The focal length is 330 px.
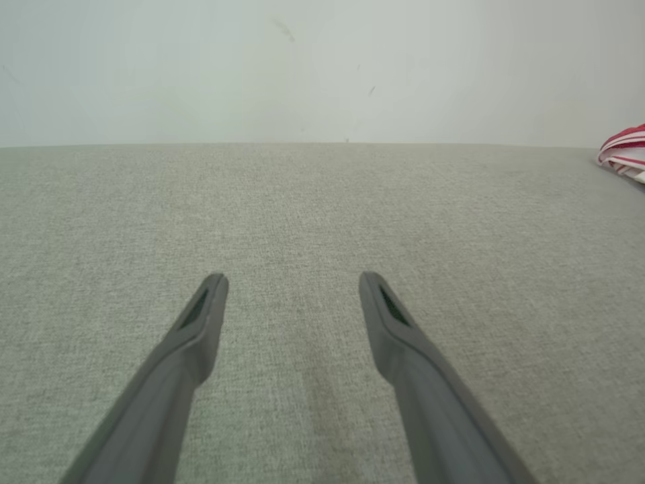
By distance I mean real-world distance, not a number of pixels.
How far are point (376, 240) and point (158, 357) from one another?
0.518 ft

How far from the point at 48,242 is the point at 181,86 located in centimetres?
42.5

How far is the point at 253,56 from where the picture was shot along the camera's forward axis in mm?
513

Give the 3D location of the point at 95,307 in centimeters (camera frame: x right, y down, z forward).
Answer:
(-10.7, 3.1, 14.5)

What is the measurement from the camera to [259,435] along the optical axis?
0.384 feet

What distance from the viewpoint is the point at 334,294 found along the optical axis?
0.559 feet

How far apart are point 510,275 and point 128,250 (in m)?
0.216

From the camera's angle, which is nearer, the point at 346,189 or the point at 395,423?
the point at 395,423

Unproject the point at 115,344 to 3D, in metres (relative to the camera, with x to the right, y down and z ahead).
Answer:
(-0.088, 0.044, 0.133)

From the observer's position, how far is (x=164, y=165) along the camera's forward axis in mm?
270

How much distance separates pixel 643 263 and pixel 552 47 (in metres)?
0.620

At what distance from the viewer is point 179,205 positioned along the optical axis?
0.711ft

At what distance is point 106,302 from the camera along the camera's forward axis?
0.485 ft

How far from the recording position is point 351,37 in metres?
0.539

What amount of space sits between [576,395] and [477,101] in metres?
0.659

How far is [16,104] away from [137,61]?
20.9cm

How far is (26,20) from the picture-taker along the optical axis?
397 mm

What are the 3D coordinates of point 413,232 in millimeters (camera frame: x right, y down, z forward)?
(57, -6, 221)

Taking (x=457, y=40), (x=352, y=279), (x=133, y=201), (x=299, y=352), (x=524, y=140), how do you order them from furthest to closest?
(x=524, y=140) > (x=457, y=40) > (x=133, y=201) > (x=352, y=279) > (x=299, y=352)

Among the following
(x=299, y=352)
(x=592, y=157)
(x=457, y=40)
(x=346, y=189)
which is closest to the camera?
(x=299, y=352)

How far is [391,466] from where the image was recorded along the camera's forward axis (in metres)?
0.118

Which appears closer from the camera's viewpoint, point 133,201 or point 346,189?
point 133,201
